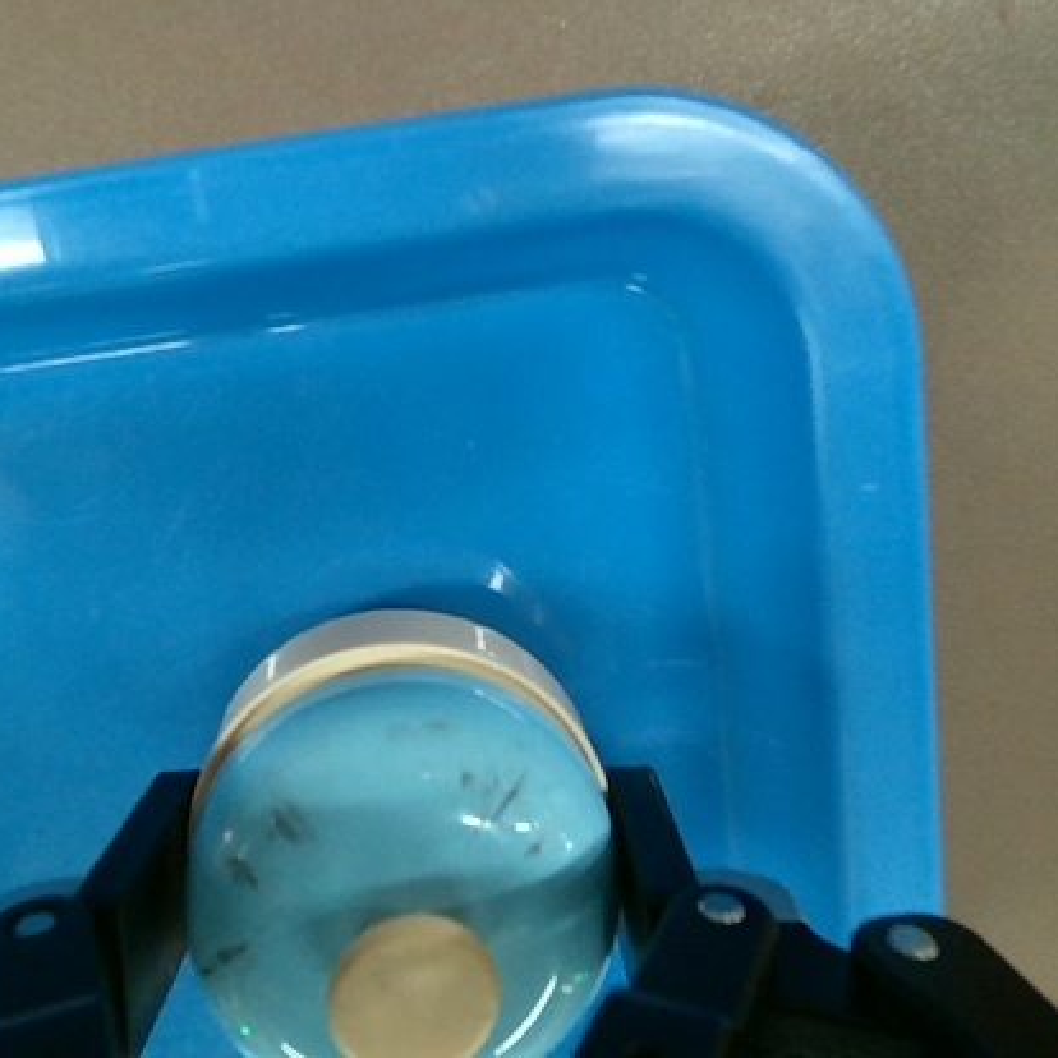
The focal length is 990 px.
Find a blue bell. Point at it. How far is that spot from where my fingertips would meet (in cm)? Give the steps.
Where the fingertips would meet: at (403, 808), depth ~ 16.4 cm
Blue bell: at (405, 842), depth ~ 11.7 cm
Forward = object depth - fingertip depth = 11.7 - 16.4 = -4.7 cm
Right of the fingertips ~ 0.3 cm
Down from the fingertips ~ -1.3 cm
Distance = sqrt(forward**2 + right**2 + down**2) = sqrt((-4.7)**2 + 0.3**2 + (-1.3)**2) = 4.9 cm
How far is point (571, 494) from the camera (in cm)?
15.7
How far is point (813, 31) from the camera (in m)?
0.14
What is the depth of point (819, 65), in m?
0.14
